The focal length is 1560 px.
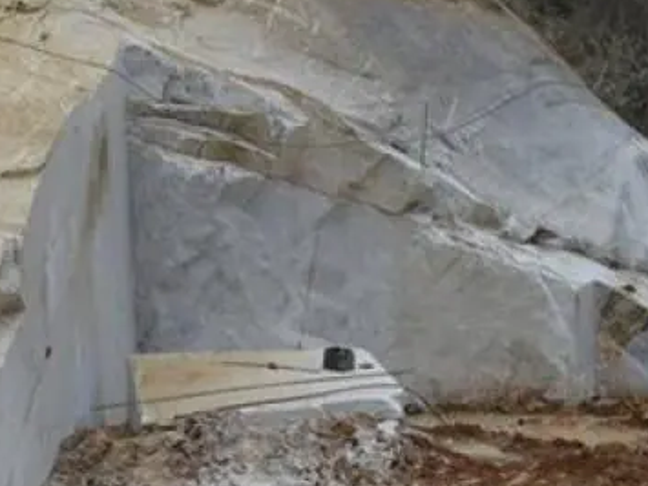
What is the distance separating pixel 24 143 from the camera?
7.85 meters

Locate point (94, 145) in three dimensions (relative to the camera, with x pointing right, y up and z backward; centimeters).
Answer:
(-133, 56, -894)

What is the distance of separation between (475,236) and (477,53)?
2.24 meters

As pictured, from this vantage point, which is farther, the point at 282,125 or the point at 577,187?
the point at 577,187

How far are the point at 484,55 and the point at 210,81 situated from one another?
10.9 ft

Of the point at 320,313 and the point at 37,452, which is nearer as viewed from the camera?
the point at 37,452

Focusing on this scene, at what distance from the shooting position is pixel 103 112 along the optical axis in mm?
9279

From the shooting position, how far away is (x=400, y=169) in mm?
11422

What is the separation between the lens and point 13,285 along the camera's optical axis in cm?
675

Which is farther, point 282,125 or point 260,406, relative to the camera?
point 282,125

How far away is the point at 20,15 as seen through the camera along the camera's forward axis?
1016 cm

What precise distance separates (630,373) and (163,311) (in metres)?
3.67

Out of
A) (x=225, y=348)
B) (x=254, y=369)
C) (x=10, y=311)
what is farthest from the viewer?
(x=225, y=348)

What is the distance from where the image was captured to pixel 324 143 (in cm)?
1117

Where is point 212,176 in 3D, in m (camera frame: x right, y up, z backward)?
(-0.75, 0.45, -10.55)

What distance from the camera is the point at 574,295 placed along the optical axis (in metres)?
11.6

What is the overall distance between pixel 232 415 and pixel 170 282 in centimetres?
276

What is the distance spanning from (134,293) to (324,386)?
2.34 meters

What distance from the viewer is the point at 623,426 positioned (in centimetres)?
1009

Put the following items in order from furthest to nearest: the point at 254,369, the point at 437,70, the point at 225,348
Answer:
the point at 437,70
the point at 225,348
the point at 254,369

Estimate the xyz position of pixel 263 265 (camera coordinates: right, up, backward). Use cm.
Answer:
(-42, -15, -1077)

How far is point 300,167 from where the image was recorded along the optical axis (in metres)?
11.1

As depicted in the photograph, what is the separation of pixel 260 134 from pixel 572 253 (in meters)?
2.91
